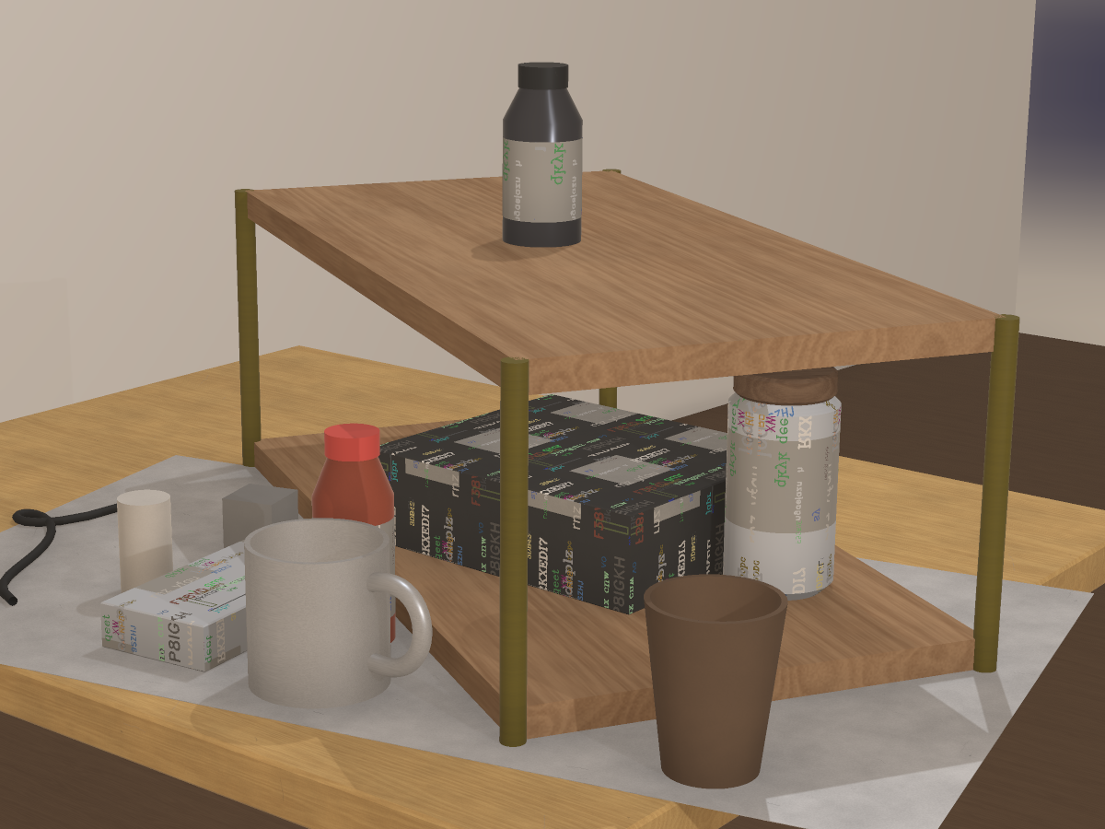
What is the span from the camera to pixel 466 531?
127.1 centimetres

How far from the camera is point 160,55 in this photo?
3.778m

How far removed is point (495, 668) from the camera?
3.697 feet

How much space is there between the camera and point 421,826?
3.290ft

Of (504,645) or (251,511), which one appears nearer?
(504,645)

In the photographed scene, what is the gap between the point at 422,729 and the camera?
3.593 feet

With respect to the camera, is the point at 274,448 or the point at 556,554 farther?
the point at 274,448

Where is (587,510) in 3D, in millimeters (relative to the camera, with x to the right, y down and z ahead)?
(19, 53, 1207)

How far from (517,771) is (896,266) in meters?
4.707

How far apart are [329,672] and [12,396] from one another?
2.690 metres

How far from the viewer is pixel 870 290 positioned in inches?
46.84

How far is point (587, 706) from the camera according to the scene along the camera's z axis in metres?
1.093

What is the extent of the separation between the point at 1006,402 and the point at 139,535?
0.495m

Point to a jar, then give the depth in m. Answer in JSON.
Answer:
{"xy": [783, 479], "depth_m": 1.203}

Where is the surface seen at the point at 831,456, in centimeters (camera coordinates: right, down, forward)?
(15.5, 2.3, 121.3)

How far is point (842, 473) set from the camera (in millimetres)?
1529

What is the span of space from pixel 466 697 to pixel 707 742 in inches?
6.41

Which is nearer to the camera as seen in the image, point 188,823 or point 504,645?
point 504,645
